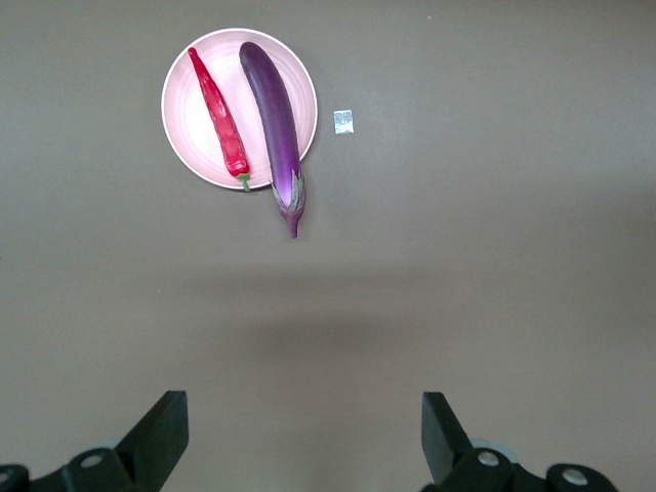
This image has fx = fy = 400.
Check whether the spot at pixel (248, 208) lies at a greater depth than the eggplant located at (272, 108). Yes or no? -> yes
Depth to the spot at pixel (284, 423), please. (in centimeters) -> about 60 cm
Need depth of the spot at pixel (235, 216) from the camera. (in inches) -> about 22 in
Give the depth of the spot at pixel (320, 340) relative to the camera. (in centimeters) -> about 58 cm
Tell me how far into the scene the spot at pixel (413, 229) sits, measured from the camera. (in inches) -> about 22 in
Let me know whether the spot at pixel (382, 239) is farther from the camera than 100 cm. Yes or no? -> no
